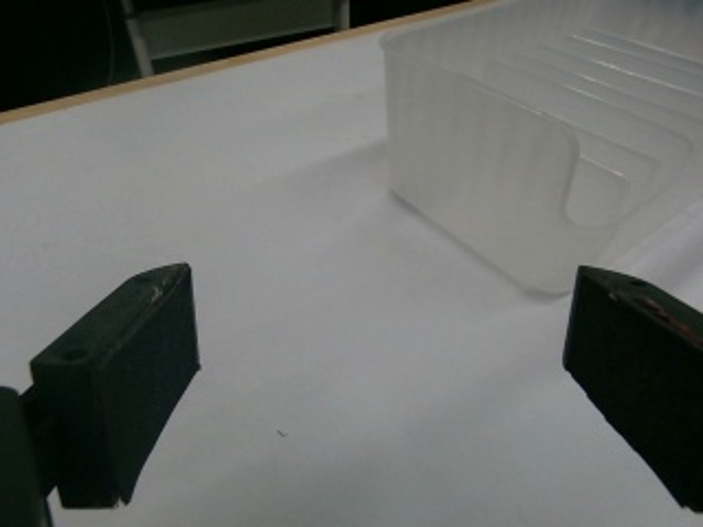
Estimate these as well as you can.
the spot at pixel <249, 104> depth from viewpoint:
399mm
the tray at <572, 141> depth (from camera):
182mm
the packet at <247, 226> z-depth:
Not in view
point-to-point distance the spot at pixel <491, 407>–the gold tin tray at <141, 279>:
Can't see any gold tin tray
